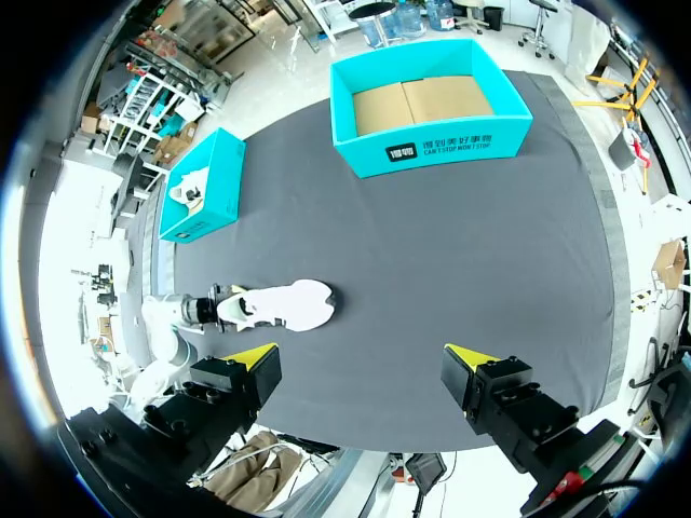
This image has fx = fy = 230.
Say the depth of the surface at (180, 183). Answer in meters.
I'd estimate 0.639m.
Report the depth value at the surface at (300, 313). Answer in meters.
It's 0.470m away.
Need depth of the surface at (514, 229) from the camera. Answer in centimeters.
I'd say 37.8cm.
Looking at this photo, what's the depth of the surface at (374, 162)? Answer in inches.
16.7in or so.
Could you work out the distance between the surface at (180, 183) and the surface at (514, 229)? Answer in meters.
I get 1.084m.
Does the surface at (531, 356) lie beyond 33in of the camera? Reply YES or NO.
NO
